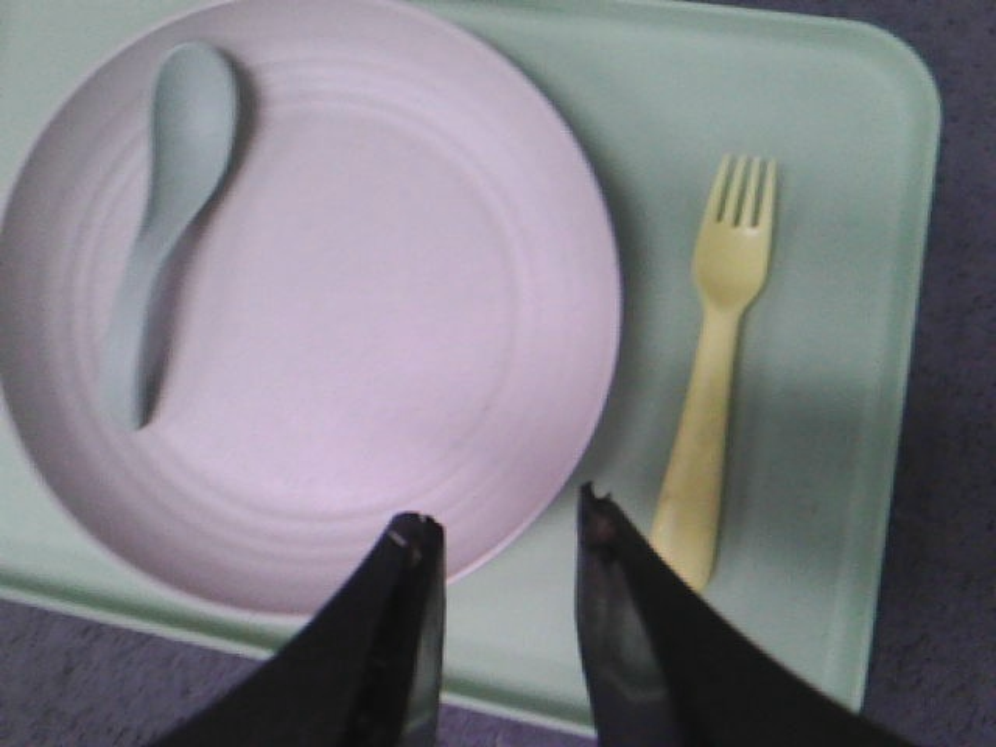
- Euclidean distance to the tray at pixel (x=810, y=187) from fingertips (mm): 215
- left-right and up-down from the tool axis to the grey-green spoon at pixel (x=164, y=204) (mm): left by 127 and up by 23
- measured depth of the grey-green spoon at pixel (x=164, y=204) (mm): 288
